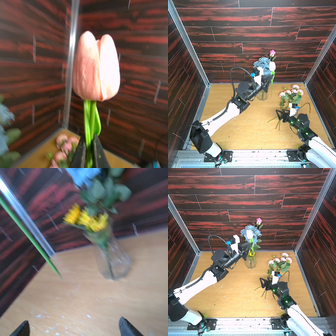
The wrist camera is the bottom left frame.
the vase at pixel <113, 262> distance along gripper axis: 0.258 m
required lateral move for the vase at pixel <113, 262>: right
